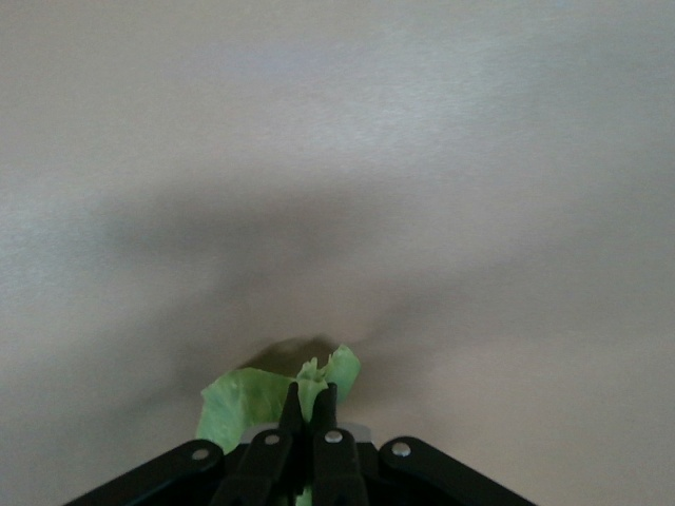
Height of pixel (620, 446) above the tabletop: 0.0 cm.
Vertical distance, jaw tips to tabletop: 2.4 cm.
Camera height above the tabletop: 17.2 cm.
